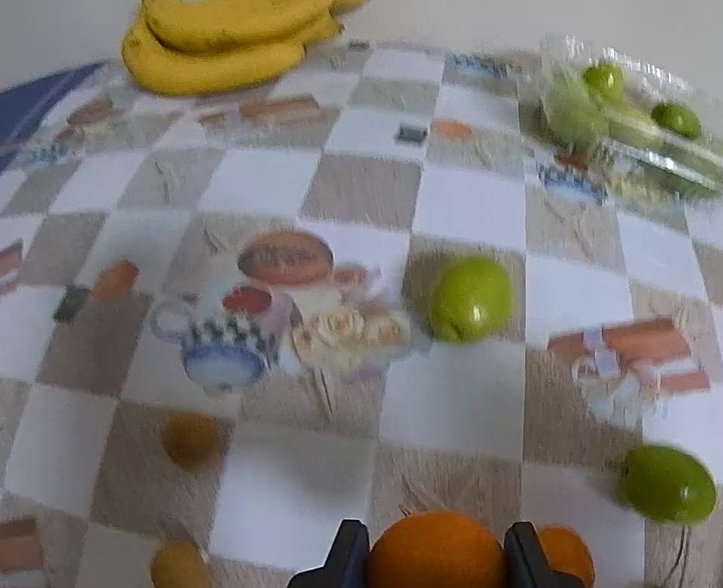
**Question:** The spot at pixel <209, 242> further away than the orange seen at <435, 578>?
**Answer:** Yes

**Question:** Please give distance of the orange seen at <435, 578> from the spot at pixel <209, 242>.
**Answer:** 22.4 centimeters

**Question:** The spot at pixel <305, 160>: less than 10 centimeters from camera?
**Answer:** No

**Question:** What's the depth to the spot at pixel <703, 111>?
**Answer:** 32.7 centimeters

